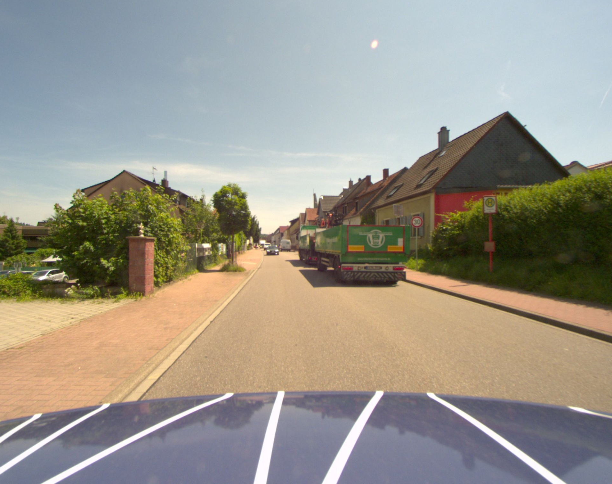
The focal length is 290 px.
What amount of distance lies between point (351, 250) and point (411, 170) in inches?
822

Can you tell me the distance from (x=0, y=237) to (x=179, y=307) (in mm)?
72147

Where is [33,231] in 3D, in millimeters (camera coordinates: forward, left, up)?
(57693, 58876, 2210)

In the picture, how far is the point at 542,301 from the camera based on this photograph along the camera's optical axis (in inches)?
317

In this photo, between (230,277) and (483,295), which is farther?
(230,277)

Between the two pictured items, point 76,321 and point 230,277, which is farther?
point 230,277

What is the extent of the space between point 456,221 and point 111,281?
560 inches

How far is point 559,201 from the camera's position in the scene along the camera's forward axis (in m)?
8.87

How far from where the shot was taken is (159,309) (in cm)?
725

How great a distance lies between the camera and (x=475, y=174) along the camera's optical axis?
752 inches

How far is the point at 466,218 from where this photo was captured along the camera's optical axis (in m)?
13.9

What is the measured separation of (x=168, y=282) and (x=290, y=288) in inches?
178

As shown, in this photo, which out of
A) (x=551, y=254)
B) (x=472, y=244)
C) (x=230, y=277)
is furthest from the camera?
(x=230, y=277)

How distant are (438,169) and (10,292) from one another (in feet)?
75.2

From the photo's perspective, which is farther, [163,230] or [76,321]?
[163,230]

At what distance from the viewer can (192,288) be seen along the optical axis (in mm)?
10695

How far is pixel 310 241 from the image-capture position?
64.6 ft

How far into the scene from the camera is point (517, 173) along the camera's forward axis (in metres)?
19.5

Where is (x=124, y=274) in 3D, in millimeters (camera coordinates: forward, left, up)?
(8832, 5885, -1036)

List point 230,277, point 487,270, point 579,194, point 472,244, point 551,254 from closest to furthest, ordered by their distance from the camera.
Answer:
point 579,194 → point 551,254 → point 487,270 → point 472,244 → point 230,277

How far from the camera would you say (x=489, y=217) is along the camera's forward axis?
1062 centimetres

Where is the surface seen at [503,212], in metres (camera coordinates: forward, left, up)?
(11.03, -6.89, 1.03)

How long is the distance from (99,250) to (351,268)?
8.21 metres
